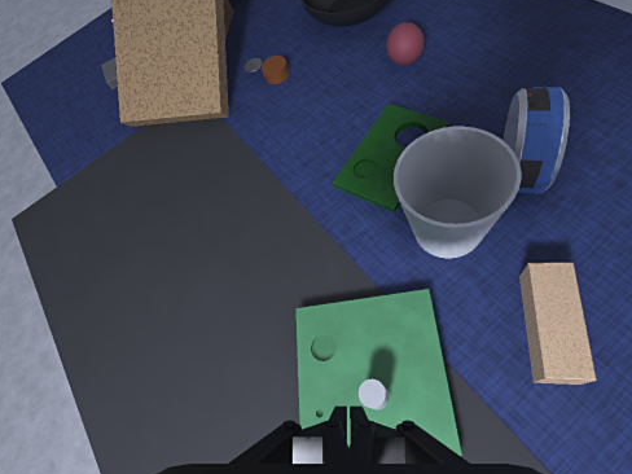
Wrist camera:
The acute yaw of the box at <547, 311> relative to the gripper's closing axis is 86 deg.
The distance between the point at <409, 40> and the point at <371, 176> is 166 mm.
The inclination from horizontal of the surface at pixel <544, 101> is 4 deg.
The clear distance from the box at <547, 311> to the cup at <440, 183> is 39 mm.
